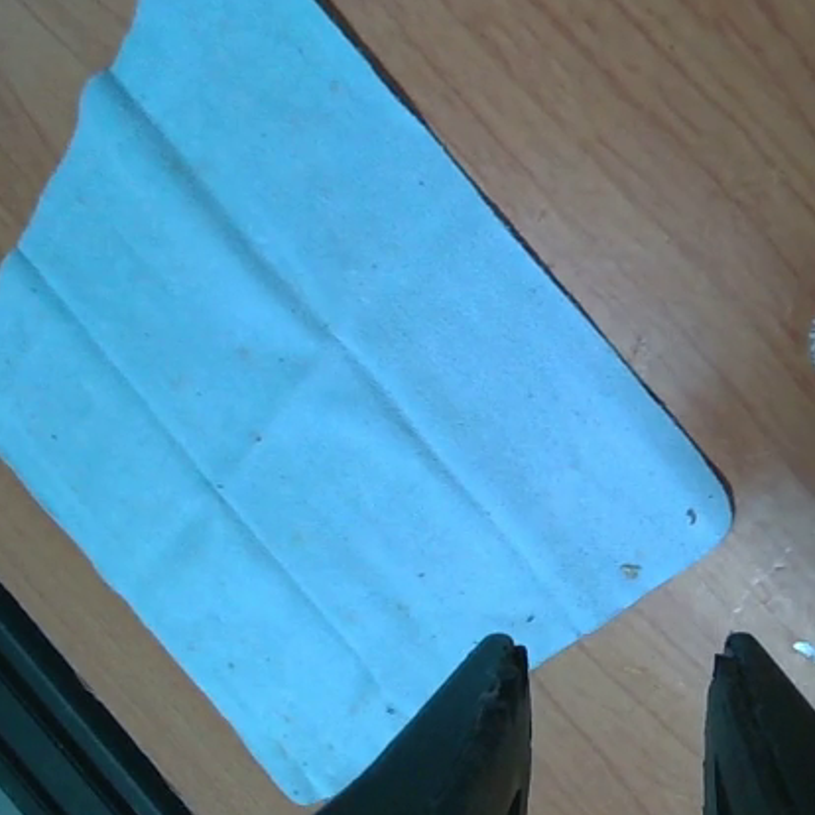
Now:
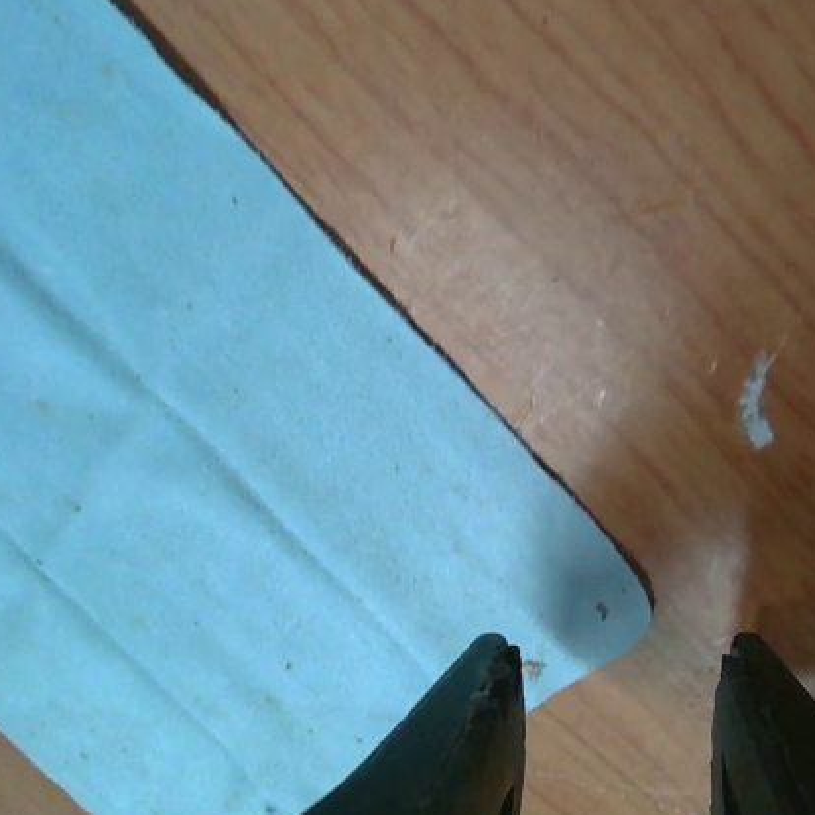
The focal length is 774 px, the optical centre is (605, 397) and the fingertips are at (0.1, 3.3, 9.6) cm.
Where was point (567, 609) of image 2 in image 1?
[662, 516]
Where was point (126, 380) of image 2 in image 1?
[316, 328]
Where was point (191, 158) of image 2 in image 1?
[391, 151]
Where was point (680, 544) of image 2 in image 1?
[758, 457]
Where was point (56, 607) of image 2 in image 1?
[228, 527]
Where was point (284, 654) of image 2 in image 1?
[418, 564]
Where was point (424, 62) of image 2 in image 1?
[577, 78]
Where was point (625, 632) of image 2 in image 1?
[709, 536]
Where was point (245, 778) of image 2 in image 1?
[371, 681]
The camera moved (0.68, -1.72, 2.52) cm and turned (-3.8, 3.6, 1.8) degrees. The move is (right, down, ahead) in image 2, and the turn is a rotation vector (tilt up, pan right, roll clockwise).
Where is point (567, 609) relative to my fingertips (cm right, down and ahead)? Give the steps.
Same point in image 1: (662, 516)
Lens distortion: small
With the camera's turn undone = (662, 516) rotated by (3.8, -3.6, -1.8) degrees = (616, 463)
Parallax in y = 463 − 609 = -146 px
Pixels from centre = 463 − 397 = 66 px
Depth = (focal length × move down − pixels from centre × move ahead) / parallax = (774 × (-1.72) − 66 × 2.52) / (-146) = (-1331.28 − 166.32) / (-146) = -1497.6 / (-146) = 10.3 cm
Right of the camera = (x − centre x) × depth / focal length = (567 − 605) × 10.3 / 774 = -0.5 cm
Down from the camera = (y − centre y) × depth / focal length = (609 − 397) × 10.3 / 774 = 2.8 cm
Offset = (right, down, depth) − fingertips = (-0.5, 2.8, 10.3) − (0.1, 3.3, 9.6) = (-0.6, -0.5, 0.7) cm
If I closed now, would that point be between the fingertips? maybe
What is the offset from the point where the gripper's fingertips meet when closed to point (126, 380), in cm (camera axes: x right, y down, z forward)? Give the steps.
Same point in image 1: (316, 328)
Lens distortion: small
With the camera's turn undone = (316, 328) rotated by (3.8, -3.6, -1.8) degrees = (254, 284)
Parallax in x = 254 − 126 = 128 px
Pixels from centre = 254 − 605 = -351 px
Depth = (focal length × move right − pixels from centre × move ahead) / parallax = (774 × 0.68 − (-351) × 2.52) / 128 = (526.32 − (-884.52)) / 128 = 1410.84 / 128 = 11.0 cm
Right of the camera = (x − centre x) × depth / focal length = (126 − 605) × 11.0 / 774 = -6.8 cm
Down from the camera = (y − centre y) × depth / focal length = (380 − 397) × 11.0 / 774 = -0.2 cm
Offset = (right, down, depth) − fingertips = (-6.8, -0.2, 11.0) − (0.1, 3.3, 9.6) = (-6.9, -3.5, 1.4) cm
If I closed now, would that point be between the fingertips? no
